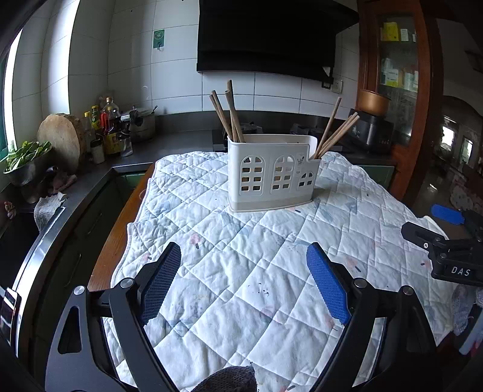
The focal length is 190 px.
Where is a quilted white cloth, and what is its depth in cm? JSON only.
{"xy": [244, 301], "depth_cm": 21.4}
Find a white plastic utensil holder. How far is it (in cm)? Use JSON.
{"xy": [272, 173], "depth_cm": 34.4}
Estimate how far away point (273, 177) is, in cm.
34.8
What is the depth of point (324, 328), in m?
0.17
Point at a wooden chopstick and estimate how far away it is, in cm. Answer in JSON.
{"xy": [213, 97], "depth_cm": 29.2}
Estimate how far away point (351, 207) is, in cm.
40.1
